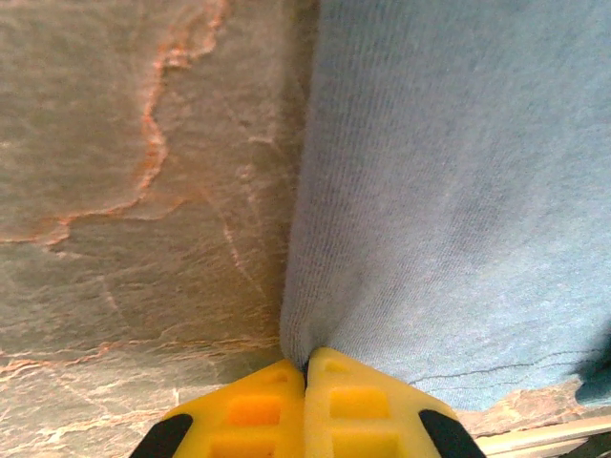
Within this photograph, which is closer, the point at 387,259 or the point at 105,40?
the point at 105,40

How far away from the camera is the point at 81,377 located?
0.08m

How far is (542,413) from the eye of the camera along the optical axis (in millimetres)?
180

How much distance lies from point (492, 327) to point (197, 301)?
7.9cm

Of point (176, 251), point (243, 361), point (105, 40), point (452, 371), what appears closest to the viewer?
point (105, 40)

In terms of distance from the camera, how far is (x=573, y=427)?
0.21 metres

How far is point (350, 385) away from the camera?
0.225ft

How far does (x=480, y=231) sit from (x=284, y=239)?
39mm

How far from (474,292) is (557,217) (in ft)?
0.08

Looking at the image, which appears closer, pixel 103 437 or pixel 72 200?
pixel 72 200

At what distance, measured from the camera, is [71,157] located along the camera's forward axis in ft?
0.16

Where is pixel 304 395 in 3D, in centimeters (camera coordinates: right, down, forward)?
(0.1, 3.1, 7.1)

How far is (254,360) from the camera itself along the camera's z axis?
0.09 meters

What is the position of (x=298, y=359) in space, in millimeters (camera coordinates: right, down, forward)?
(-1, 28, 81)

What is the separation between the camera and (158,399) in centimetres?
9.1

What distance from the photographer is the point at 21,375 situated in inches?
2.91

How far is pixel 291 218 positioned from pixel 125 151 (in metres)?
0.03

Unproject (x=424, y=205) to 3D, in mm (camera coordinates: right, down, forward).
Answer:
(22, -4, 66)

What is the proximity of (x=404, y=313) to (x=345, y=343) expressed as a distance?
0.61 inches

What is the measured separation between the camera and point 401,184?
6.2cm

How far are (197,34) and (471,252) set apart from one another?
6.5 cm

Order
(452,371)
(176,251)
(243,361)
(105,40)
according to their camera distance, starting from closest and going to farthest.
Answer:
1. (105,40)
2. (176,251)
3. (243,361)
4. (452,371)

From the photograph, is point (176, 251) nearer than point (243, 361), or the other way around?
point (176, 251)
